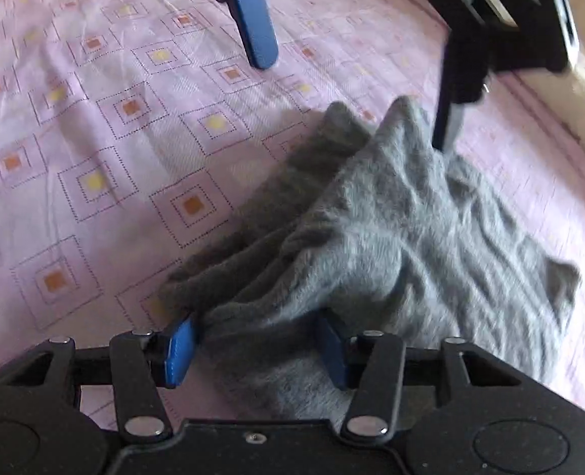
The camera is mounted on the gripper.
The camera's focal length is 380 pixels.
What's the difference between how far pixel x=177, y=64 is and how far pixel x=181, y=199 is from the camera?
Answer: 50mm
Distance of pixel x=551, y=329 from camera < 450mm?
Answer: yep
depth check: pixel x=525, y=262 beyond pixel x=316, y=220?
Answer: yep
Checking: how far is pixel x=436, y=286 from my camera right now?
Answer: 186mm
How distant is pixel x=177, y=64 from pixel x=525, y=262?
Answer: 305mm
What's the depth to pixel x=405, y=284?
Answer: 175mm
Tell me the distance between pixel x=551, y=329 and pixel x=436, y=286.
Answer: 110mm
